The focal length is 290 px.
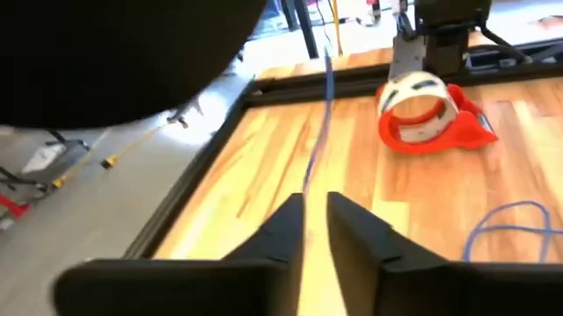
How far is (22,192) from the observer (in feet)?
8.375

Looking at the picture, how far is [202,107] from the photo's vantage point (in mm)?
2677

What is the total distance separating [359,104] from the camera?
18.75 inches

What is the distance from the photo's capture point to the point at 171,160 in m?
2.169

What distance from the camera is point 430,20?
1.227ft

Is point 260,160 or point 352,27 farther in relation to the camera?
point 352,27

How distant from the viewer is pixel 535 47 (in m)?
0.402

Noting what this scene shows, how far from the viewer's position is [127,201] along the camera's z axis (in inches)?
76.74

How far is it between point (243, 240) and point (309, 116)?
24.9cm

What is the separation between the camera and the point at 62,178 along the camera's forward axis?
2527 mm

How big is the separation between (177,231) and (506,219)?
388 millimetres

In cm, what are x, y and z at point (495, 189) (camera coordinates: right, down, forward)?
(22.0, 3.0, 29.2)

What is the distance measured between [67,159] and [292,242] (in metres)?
3.308

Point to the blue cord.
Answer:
(330, 83)

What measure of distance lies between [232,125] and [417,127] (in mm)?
330

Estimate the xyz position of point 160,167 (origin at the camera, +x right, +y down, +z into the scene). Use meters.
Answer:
(-0.934, 0.049, 2.145)

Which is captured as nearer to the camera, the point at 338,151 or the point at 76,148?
the point at 338,151

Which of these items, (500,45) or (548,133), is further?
(500,45)
